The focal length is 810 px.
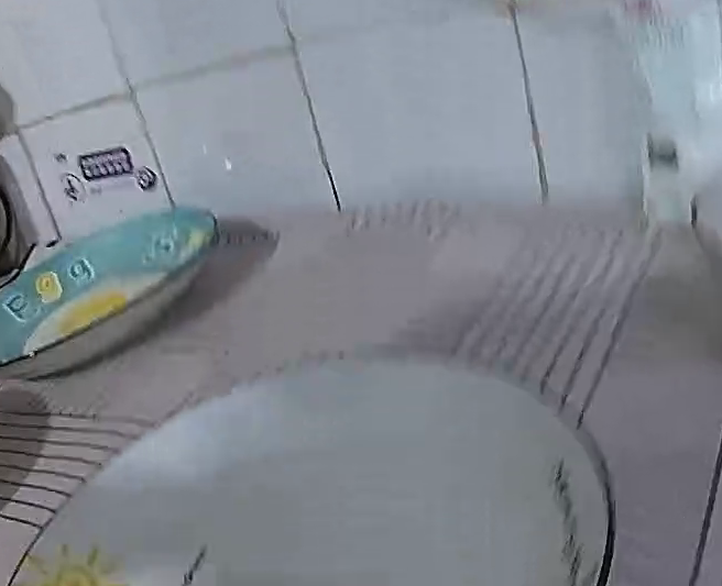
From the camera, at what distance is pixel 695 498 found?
232 mm

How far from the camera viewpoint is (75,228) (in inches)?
27.39

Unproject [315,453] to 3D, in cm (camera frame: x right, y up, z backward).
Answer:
(-1.7, -5.7, -29.1)

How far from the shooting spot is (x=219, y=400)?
31.2 centimetres

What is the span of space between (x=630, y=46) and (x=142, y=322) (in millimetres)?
308

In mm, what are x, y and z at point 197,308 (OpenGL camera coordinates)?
(-98, -7, -489)

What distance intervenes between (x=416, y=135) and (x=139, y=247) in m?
0.22

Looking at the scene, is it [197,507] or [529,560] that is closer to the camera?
[529,560]

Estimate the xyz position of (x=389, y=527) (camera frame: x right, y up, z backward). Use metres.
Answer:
(0.009, -0.074, -0.254)

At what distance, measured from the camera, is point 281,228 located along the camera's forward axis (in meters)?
0.57

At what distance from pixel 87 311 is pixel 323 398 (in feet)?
0.97

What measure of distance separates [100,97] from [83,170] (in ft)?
0.24

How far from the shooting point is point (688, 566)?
0.683ft

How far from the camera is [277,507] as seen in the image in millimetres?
276

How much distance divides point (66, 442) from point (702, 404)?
29.6 cm

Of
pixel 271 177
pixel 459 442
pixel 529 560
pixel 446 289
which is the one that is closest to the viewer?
pixel 529 560

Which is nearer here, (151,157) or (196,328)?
(196,328)

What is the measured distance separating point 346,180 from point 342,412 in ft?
0.94

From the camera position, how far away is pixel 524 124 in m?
0.48

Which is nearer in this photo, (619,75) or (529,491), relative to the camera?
(529,491)

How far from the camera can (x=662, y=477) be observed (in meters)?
0.25

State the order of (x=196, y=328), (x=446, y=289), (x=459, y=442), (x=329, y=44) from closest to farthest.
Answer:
(x=459, y=442) < (x=446, y=289) < (x=196, y=328) < (x=329, y=44)

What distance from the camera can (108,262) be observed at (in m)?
0.59
